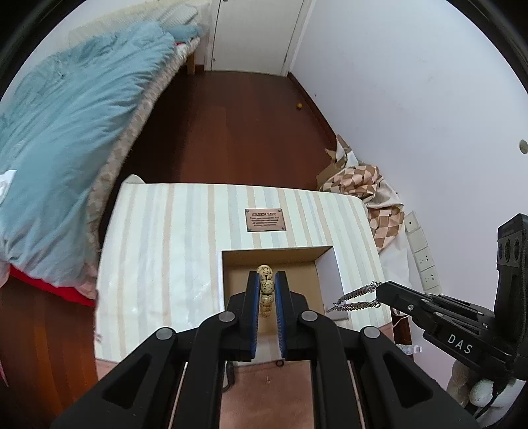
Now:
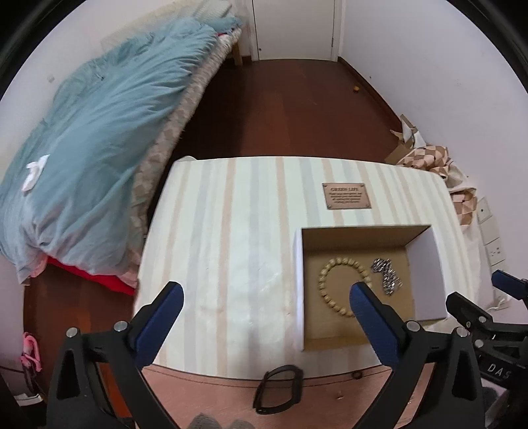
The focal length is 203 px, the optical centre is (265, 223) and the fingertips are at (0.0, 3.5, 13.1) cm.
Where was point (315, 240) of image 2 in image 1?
[234, 258]
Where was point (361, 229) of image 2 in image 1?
[271, 250]
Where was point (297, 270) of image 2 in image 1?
[219, 283]
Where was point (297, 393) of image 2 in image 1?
[231, 378]
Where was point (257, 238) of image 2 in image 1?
[191, 255]
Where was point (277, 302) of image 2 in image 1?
[208, 306]
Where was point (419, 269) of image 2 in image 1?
[325, 280]
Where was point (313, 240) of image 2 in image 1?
[232, 259]
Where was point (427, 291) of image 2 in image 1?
[332, 297]
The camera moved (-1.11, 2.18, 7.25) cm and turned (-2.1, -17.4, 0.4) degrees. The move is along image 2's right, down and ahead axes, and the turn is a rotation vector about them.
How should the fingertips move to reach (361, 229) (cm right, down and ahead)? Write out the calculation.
Match in image 1: (271, 250)
Lens distortion: too large to triangulate
Estimated depth ≈ 20.1 cm
Right of the camera ≈ 10.3 cm
Down from the camera ≈ 0.6 cm
Offset = (right, down, depth) - fingertips = (10.3, 0.6, 20.1) - (0.0, 3.5, 13.1) = (10.3, -2.9, 7.0) cm
Between the fingers? no
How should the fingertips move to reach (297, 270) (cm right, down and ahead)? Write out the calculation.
Match in image 1: (219, 283)
Lens distortion: too large to triangulate
Estimated depth ≈ 18.3 cm
Right of the camera = (x - centre x) * depth / focal length = (297 - 265) * 18.3 / 203 = 2.9 cm
Down from the camera = (y - centre y) * depth / focal length = (270 - 223) * 18.3 / 203 = 4.2 cm
Offset = (right, down, depth) - fingertips = (2.9, 4.2, 18.3) - (0.0, 3.5, 13.1) = (2.9, 0.7, 5.2) cm
Between the fingers? no
